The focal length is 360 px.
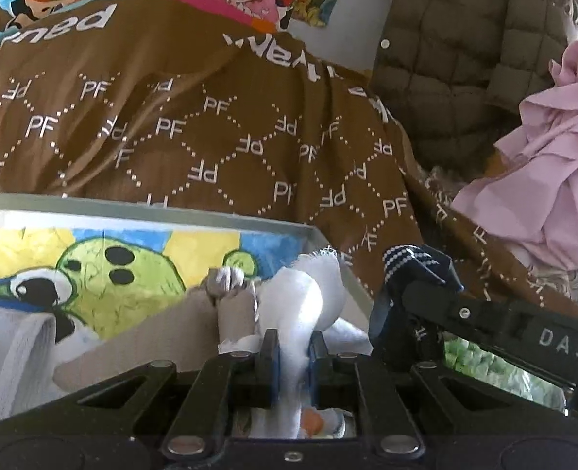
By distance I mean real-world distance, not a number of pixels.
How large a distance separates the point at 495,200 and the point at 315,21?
719 millimetres

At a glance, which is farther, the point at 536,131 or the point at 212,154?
the point at 536,131

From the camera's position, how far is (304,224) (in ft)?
1.302

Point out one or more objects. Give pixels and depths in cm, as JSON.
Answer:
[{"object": "white sock", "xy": [303, 302], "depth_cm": 14.8}, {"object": "shallow cartoon-printed box", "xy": [133, 210], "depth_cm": 29.6}]

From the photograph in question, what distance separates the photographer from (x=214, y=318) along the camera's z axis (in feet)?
0.633

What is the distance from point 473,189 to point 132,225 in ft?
1.566

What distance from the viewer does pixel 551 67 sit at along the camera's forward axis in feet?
1.489

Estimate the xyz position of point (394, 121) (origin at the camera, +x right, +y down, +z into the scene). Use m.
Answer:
(0.188, -0.206, 0.612)

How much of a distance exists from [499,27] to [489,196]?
37.8cm

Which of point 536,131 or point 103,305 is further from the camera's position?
point 536,131

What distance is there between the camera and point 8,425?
5.1 cm

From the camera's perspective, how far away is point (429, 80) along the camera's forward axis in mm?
647

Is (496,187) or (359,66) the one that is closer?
(496,187)

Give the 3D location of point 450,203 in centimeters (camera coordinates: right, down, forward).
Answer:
(25.9, -5.3, 54.2)

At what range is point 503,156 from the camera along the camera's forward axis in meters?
0.523

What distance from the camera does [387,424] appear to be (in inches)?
2.52

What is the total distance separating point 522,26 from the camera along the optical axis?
19.64 inches

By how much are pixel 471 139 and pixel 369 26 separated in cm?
55.3
